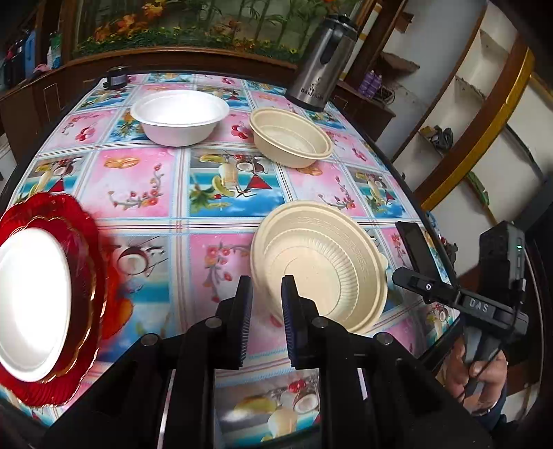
I need to know which of the patterned tablecloth seen at x=145, y=187 and the white bowl seen at x=180, y=116 is farther from the camera.
the white bowl
In this picture, how far from the camera is the steel thermos seen at x=324, y=62?
400 mm
Range to the red scalloped plate seen at x=83, y=249?
135 mm
From the camera's point of view, is pixel x=104, y=233 or pixel x=391, y=272 farther away?
pixel x=391, y=272
Nearer to camera: pixel x=336, y=147, or pixel x=172, y=296?
pixel x=172, y=296
Find the depth of pixel x=377, y=80.
1086 mm
